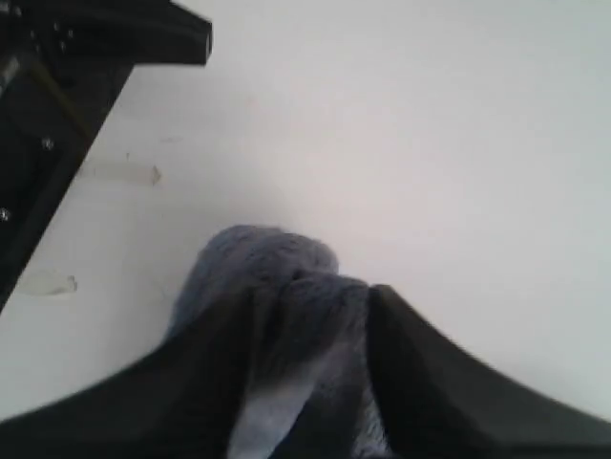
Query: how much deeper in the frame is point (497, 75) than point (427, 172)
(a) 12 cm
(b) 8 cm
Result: b
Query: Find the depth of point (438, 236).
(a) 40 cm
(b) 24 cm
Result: a
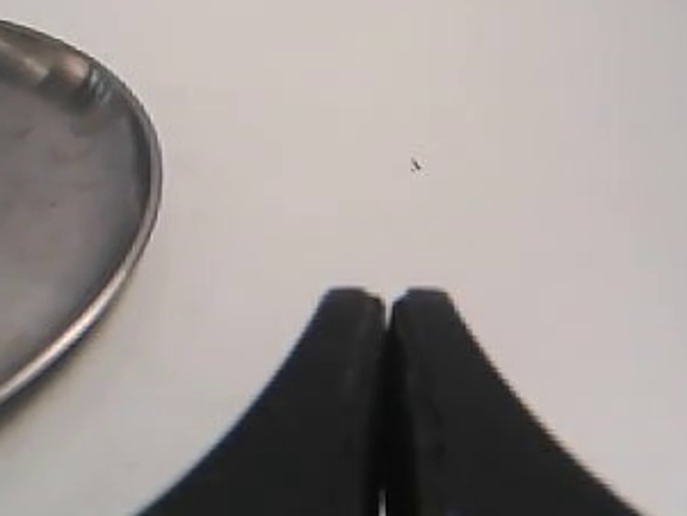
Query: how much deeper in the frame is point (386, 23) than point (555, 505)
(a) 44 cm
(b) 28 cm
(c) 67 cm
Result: a
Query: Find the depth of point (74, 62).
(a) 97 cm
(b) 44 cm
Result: b
